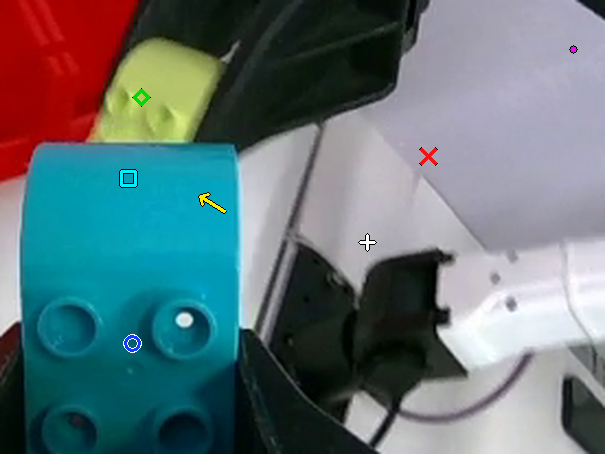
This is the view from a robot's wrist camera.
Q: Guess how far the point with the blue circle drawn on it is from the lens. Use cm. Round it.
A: 12 cm
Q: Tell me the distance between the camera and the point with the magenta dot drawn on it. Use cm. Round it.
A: 76 cm
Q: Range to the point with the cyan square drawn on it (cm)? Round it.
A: 12 cm
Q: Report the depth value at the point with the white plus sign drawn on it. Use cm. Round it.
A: 80 cm
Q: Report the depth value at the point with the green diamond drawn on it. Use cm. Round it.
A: 24 cm
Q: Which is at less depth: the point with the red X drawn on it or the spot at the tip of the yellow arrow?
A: the spot at the tip of the yellow arrow
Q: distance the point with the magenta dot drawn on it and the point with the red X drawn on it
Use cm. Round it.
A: 18 cm
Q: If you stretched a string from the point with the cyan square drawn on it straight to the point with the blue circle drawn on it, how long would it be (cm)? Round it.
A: 2 cm
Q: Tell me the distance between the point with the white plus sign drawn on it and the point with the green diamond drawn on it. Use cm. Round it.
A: 57 cm
